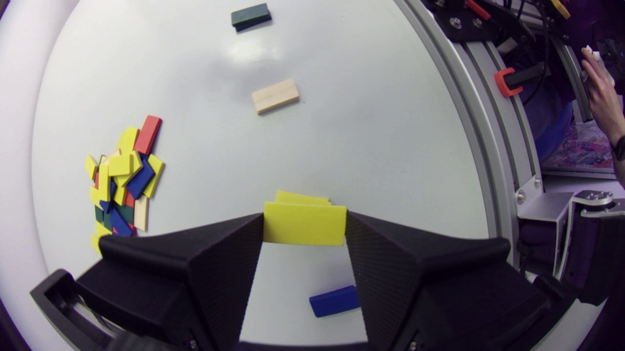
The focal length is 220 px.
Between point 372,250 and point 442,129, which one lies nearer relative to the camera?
point 372,250

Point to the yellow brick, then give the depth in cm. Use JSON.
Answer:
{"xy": [303, 223], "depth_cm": 13.9}

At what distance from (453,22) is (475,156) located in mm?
136

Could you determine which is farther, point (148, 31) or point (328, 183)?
point (148, 31)

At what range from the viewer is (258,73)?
7.92 inches

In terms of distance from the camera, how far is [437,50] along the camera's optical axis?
0.18 metres

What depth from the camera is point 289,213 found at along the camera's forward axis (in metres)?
0.14

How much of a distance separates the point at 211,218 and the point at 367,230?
14.9cm

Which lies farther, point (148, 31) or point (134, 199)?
point (148, 31)

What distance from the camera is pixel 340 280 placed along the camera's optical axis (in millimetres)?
175

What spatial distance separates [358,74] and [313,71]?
1.67 inches

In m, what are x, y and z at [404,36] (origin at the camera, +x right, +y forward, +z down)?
(0.111, 0.198, -0.136)

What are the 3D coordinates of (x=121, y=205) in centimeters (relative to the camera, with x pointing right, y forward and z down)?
(-20.8, 18.7, 5.3)

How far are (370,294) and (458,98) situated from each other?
0.650 feet

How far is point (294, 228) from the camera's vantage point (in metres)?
0.14

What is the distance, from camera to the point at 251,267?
0.353ft

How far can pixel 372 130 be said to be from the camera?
0.19 metres

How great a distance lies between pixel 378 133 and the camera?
18.8 cm
